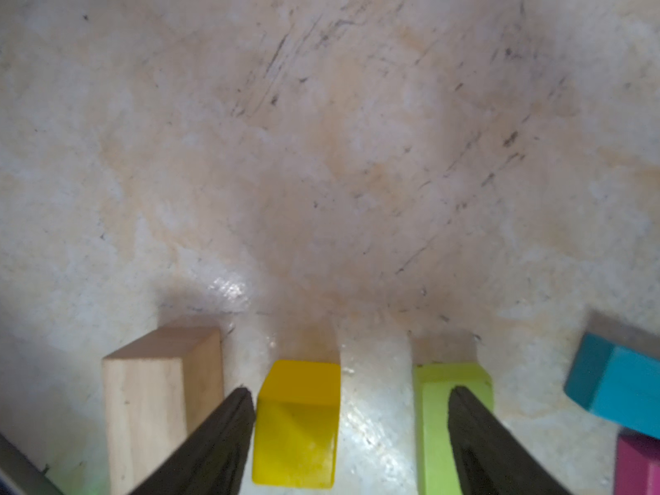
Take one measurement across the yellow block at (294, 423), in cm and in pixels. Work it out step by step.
Actual size ≈ 2.8 cm
Edges: (255, 421), (338, 427)
Apparent size = sqrt((338 - 255)^2 + (427 - 421)^2) = 83 px
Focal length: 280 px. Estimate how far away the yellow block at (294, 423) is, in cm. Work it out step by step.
Depth = focal length * actual size / apparent size = 280 * 2.8 / 83 = 9.4 cm
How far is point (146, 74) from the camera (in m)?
0.118
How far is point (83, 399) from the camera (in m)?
0.126
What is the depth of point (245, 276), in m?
0.123
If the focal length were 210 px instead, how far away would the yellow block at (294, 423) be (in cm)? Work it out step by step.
Depth = focal length * actual size / apparent size = 210 * 2.8 / 83 = 7.1 cm
